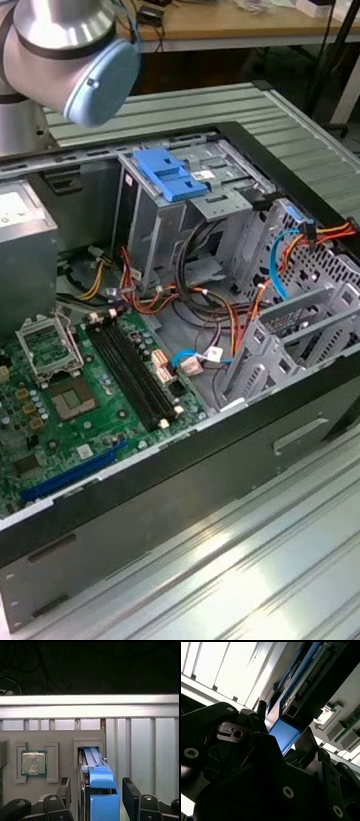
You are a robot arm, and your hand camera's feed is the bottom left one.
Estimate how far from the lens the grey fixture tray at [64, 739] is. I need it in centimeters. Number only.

26.9

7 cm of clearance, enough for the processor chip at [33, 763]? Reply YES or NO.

YES.

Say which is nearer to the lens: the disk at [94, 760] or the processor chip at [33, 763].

disk

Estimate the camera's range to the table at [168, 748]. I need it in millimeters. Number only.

285

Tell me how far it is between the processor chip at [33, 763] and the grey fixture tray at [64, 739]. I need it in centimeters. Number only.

5.5

